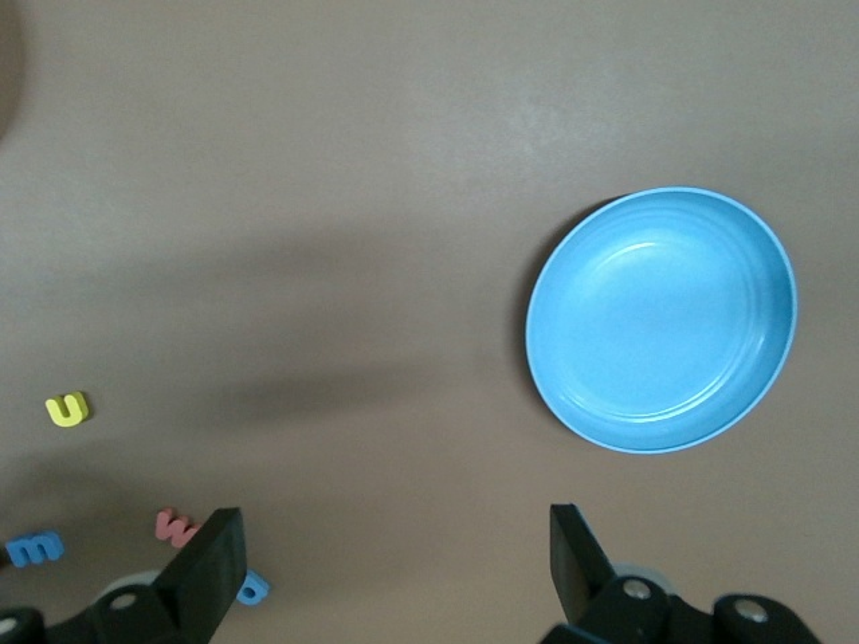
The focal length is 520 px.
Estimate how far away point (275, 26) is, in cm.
33.7
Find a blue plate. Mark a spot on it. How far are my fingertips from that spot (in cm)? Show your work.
Where the fingertips would meet: pixel (398, 513), depth: about 16.4 cm
Blue plate: pixel (661, 328), depth: about 39.1 cm
Forward = object depth - fingertip depth = 39.1 - 16.4 = 22.7 cm
Right of the fingertips: about 18.3 cm
Down from the fingertips: about -5.7 cm
Straight-line distance = sqrt(forward^2 + right^2 + down^2) = sqrt(22.7^2 + 18.3^2 + (-5.7)^2) = 29.7 cm
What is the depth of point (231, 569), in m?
0.14
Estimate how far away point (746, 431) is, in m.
0.42
